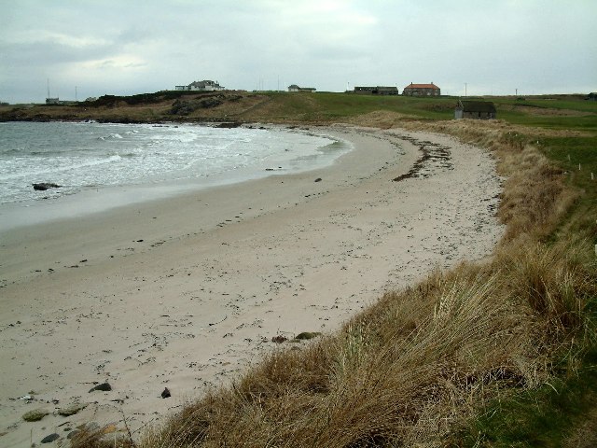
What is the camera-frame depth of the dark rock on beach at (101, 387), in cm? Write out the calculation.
Opposite edges: (89, 389), (111, 389)
Physical span across the view ≈ 24.6 cm
Apparent span = 111 − 89 = 22 px
Focal length ≈ 490 px
Depth = focal length × physical span ÷ apparent span = 490 × 24.6 ÷ 22 = 547.9 cm
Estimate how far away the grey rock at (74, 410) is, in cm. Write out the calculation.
Opposite edges: (58, 415), (87, 404)
Physical span across the view ≈ 31.8 cm
Apparent span = √((87 − 58)² + (415 − 404)²) = 31 px
Depth = focal length × physical span ÷ apparent span = 490 × 31.8 ÷ 31 = 502.6 cm
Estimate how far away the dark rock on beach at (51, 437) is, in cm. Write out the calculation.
Opposite edges: (41, 443), (58, 434)
Physical span across the view ≈ 18.2 cm
Apparent span = √((58 − 41)² + (443 − 434)²) = 19 px
Depth = focal length × physical span ÷ apparent span = 490 × 18.2 ÷ 19 = 469.4 cm
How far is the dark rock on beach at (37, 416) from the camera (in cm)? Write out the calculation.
Opposite edges: (22, 418), (48, 412)
Physical span across the view ≈ 27.7 cm
Apparent span = √((48 − 22)² + (418 − 412)²) = 27 px
Depth = focal length × physical span ÷ apparent span = 490 × 27.7 ÷ 27 = 502.7 cm
